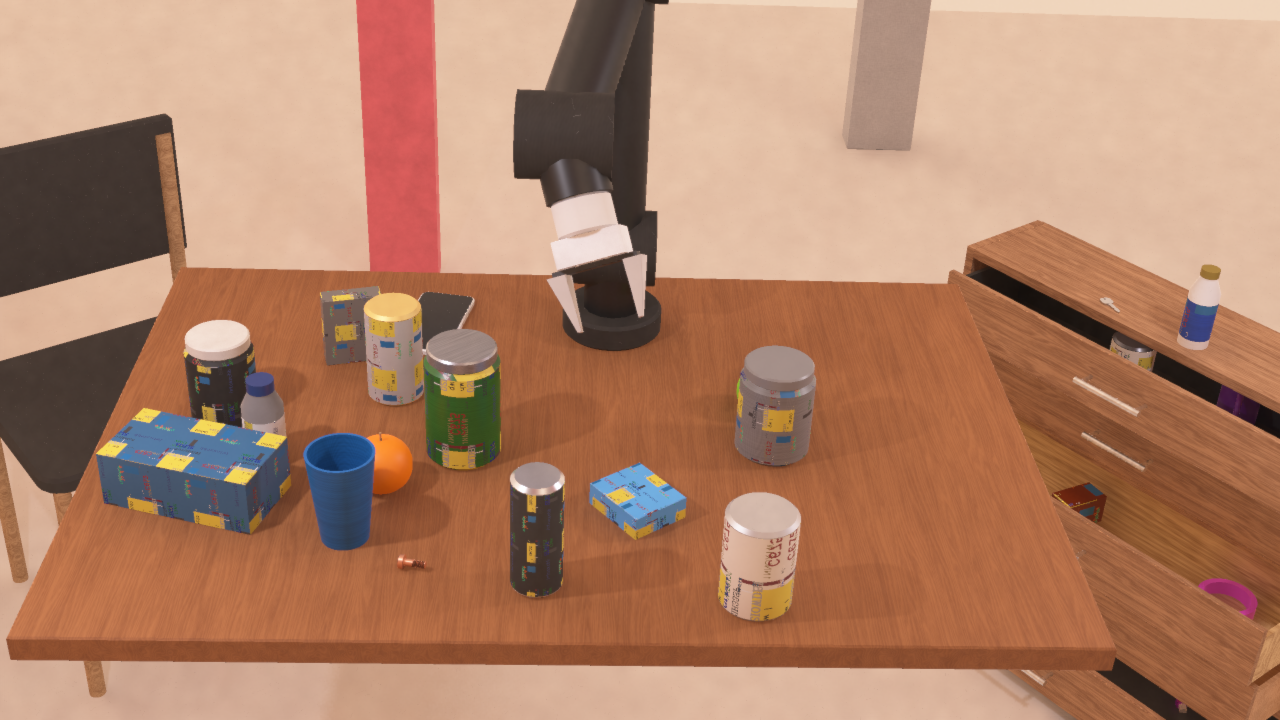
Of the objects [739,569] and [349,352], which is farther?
[349,352]

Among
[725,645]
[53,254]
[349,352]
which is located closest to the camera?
[725,645]

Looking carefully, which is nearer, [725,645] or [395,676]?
[725,645]

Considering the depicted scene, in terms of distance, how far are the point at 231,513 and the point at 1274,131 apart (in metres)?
4.465

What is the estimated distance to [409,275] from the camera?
7.062 ft

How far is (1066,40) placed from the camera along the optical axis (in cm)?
590.7

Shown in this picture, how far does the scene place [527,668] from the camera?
9.291 feet

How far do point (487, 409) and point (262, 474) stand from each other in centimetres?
25.0

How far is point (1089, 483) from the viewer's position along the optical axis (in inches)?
110.73

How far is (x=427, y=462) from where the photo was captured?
1.773 meters

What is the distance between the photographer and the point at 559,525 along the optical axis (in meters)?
1.542

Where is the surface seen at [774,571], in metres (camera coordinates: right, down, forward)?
(0.130, 0.205, 1.526)

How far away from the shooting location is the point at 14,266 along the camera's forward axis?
2708 millimetres

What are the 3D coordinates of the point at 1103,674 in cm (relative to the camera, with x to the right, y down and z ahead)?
(83.9, 56.9, 285.2)

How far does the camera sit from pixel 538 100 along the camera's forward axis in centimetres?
167.6

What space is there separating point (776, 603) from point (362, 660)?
1.334ft

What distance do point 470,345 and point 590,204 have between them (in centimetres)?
20.5
